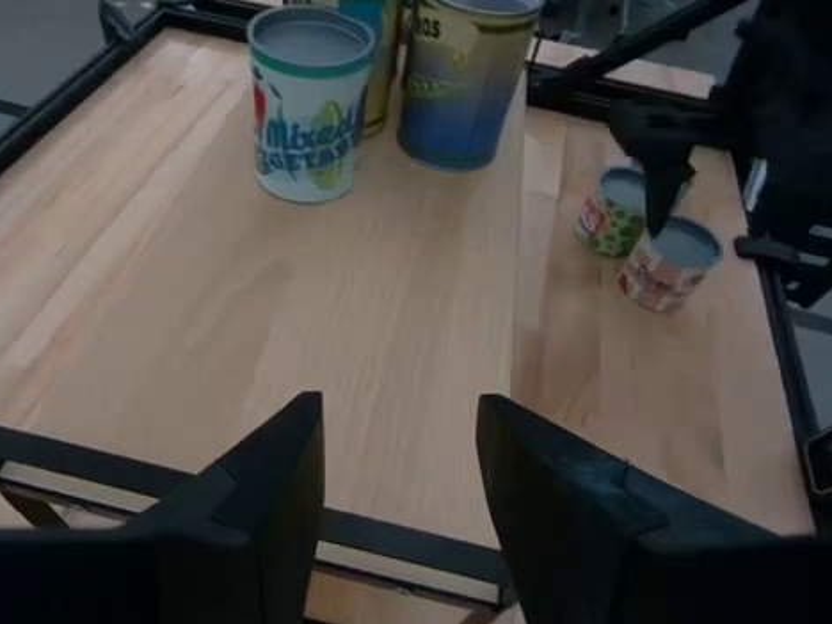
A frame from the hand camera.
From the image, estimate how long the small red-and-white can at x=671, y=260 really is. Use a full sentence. The real-world length of the small red-and-white can at x=671, y=260 comes to approximately 8.3 cm.
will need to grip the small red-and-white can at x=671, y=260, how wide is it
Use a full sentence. Side to side, the width of the small red-and-white can at x=671, y=260 is about 5.8 cm.
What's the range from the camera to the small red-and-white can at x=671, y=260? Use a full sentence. Looking through the camera, the small red-and-white can at x=671, y=260 is about 47.2 cm away.
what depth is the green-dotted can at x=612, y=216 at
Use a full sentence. The range from the camera to the green-dotted can at x=612, y=216 is 51.4 cm.
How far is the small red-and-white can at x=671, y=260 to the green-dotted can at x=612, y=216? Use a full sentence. The straight-line distance between the small red-and-white can at x=671, y=260 and the green-dotted can at x=612, y=216 is 6.8 cm.
